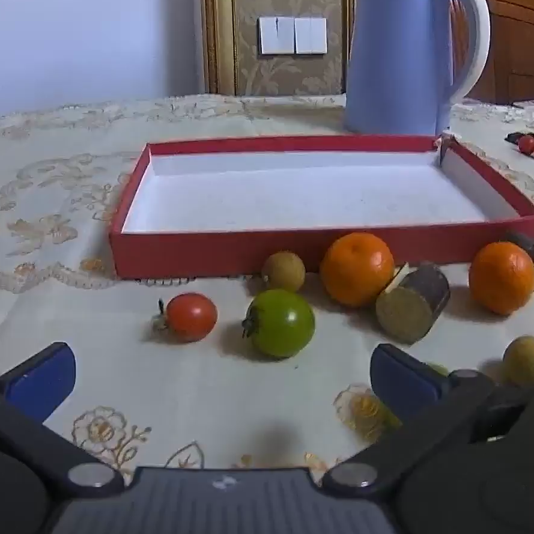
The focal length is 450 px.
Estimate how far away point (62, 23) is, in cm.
93.3
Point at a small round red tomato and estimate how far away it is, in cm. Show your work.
Position in the image: (191, 314)
Edges: (159, 317), (217, 317)
Size in pixels = 217 - 159 = 58 px
Physical size ≈ 3.0 cm
Depth = focal length * physical size / size in pixels = 450 * 3.0 / 58 = 23.3 cm
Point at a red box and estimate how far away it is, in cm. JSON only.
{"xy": [204, 208], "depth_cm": 37.4}
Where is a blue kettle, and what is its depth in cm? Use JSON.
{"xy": [404, 86], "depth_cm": 49.6}
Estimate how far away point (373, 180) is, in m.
0.413
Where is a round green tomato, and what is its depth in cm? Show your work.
Position in the image: (281, 322)
Edges: (254, 298), (303, 347)
Size in pixels = sqrt((303 - 254)^2 + (347 - 298)^2) = 69 px
Physical size ≈ 3.4 cm
Depth = focal length * physical size / size in pixels = 450 * 3.4 / 69 = 22.2 cm
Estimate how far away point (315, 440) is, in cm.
17.4
